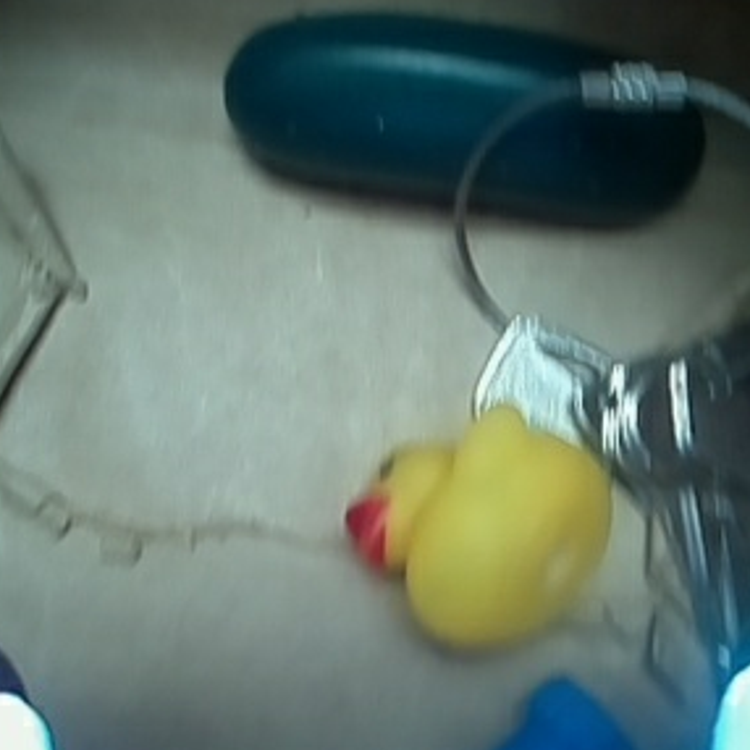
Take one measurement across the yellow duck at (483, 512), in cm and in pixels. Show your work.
Real span ~ 2.8 cm
Endpoints: (428, 446), (564, 609)
Span in the image = sqrt((564 - 428)**2 + (609 - 446)**2) = 212 px
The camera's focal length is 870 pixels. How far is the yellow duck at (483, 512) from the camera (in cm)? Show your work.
Distance from the camera = focal length * real span / span in the image = 870 * 2.8 / 212 = 11.5 cm
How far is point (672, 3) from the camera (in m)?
0.136
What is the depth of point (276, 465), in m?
0.132
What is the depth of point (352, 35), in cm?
12.7
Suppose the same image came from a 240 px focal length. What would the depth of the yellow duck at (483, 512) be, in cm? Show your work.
Distance from the camera = focal length * real span / span in the image = 240 * 2.8 / 212 = 3.2 cm
